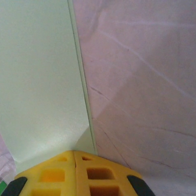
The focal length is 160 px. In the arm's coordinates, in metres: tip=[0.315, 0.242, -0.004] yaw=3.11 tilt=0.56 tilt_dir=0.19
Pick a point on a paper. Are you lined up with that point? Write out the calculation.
Paper: pixel (28, 69)
Where the gripper would land: (76, 158)
Gap right in the picture ~ -0.028 m
Gap up in the picture ~ 0.049 m
Picture right, in the arm's axes = (cos(yaw), sin(yaw)) = (cos(3.11), sin(3.11)) = (-1.000, 0.032)
Picture up, in the arm's axes = (-sin(yaw), cos(yaw)) = (-0.032, -1.000)
Move = gap right * picture right + gap up * picture up = -0.028 * (-1.000, 0.032) + 0.049 * (-0.032, -1.000) = (0.026, -0.050) m
Target = tip + move = (0.315, 0.242) + (0.026, -0.050) = (0.341, 0.192) m
Length of the move = sqrt(0.026**2 + (-0.050)**2) = 0.056 m
Lined up (within 0.02 m)? 0.056 >= 0.02, so no
